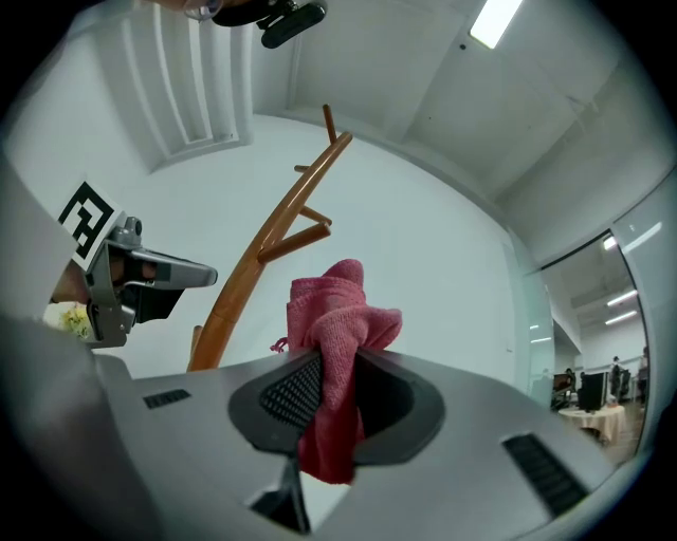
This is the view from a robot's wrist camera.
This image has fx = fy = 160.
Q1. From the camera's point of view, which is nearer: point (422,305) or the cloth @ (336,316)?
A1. cloth @ (336,316)

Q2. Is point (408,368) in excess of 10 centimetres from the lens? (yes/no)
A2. No.

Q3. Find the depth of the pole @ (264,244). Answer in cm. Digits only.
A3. 18.2

